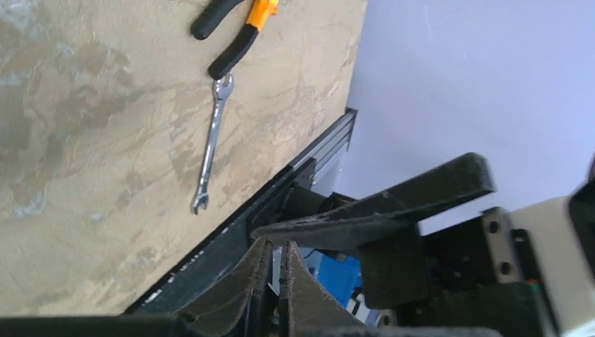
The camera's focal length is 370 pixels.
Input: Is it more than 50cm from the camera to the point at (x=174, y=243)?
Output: no
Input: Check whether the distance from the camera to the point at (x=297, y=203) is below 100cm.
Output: yes
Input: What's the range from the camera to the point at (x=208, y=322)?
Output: 6.7cm
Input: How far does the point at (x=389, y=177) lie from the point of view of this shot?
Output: 79.6cm
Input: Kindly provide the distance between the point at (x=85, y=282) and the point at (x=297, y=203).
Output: 32.2cm
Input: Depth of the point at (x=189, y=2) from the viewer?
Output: 25.5cm
